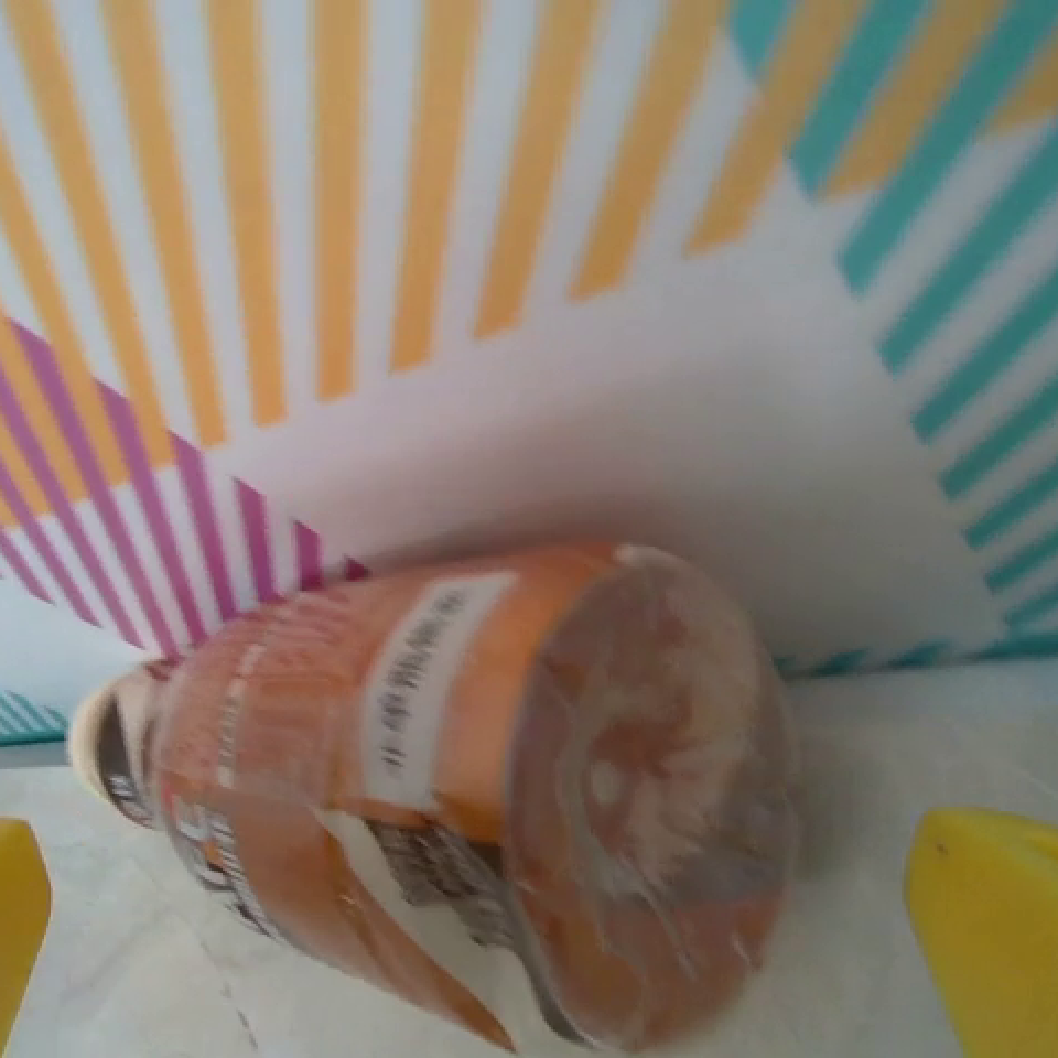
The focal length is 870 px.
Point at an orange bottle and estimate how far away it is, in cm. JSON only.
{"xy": [486, 783], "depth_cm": 8.3}
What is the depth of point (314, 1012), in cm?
16.1
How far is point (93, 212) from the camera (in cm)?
8.8
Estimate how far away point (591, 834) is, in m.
0.088
